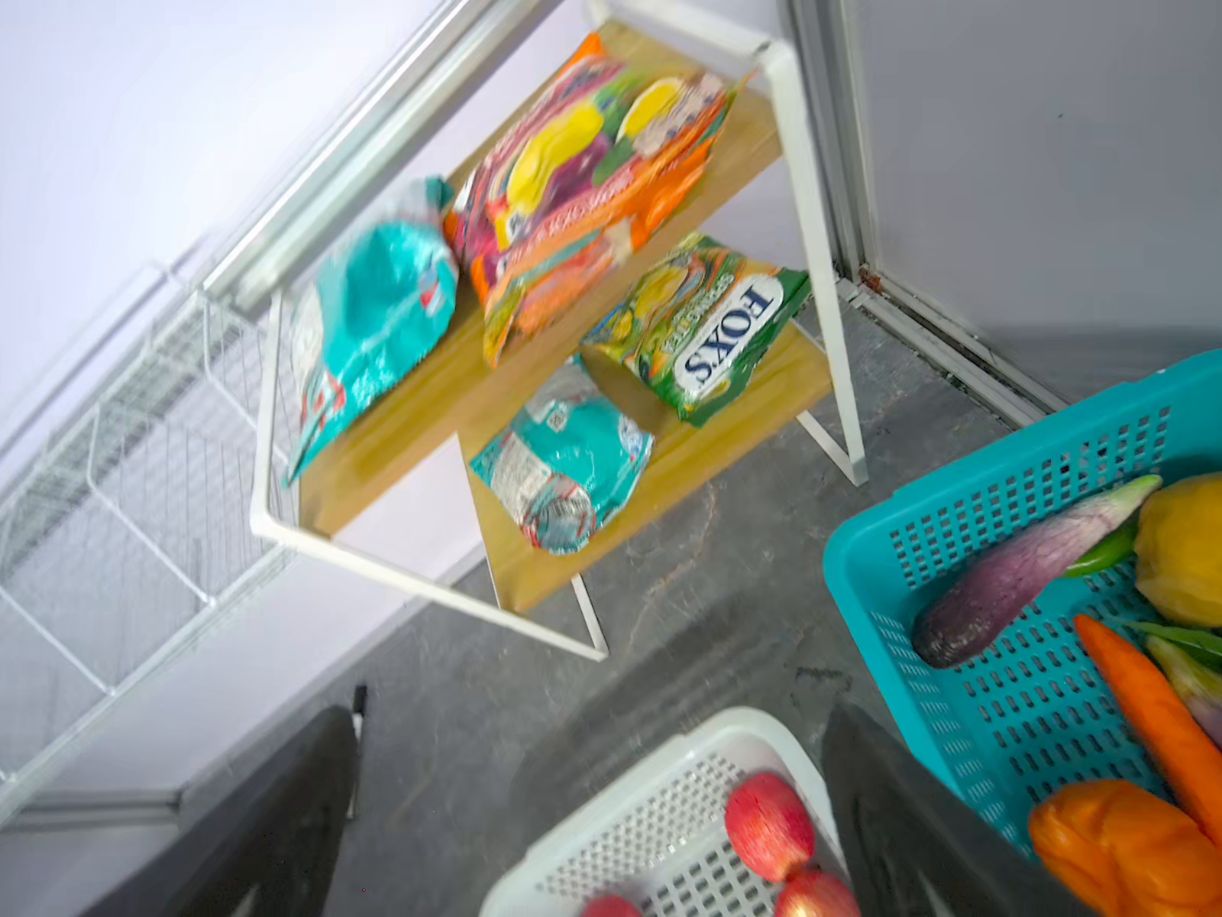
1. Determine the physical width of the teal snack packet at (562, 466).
about 10.8 centimetres
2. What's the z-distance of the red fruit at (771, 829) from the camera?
about 33.3 centimetres
